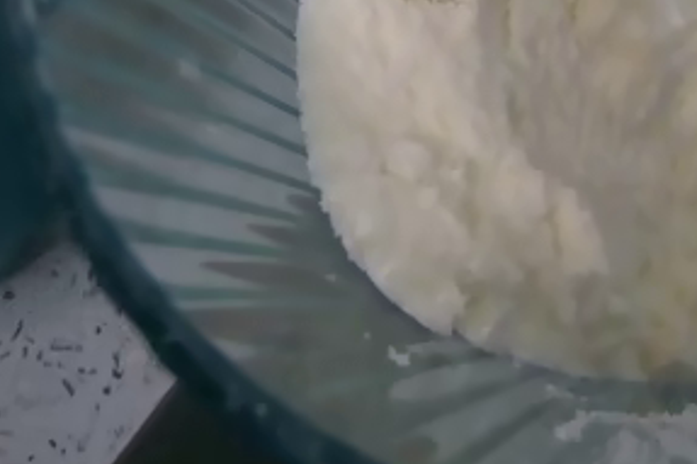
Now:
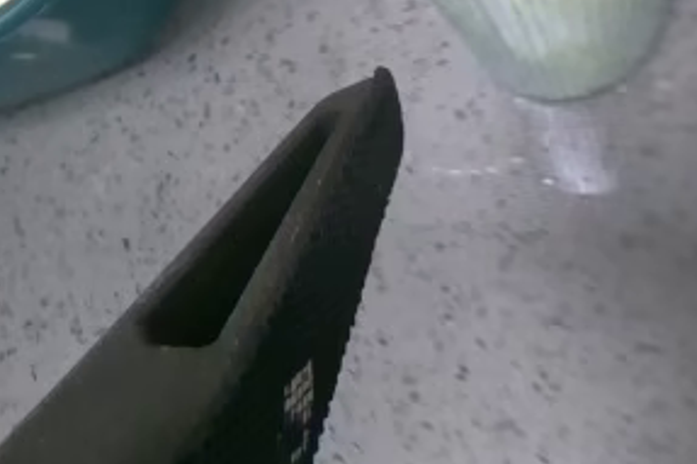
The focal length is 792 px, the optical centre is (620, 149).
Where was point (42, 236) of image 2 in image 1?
out of view
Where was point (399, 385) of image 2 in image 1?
out of view
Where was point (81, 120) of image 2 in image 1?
out of view
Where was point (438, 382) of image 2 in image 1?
out of view
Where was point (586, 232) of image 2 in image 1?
out of view
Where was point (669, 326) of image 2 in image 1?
out of view
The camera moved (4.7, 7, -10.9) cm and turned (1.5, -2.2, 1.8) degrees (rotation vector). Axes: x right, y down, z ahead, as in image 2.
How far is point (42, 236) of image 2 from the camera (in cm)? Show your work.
In image 1: out of view, so can't triangulate
Depth ~ 27.2 cm
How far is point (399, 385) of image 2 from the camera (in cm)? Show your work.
In image 1: out of view, so can't triangulate
Depth ~ 25.2 cm
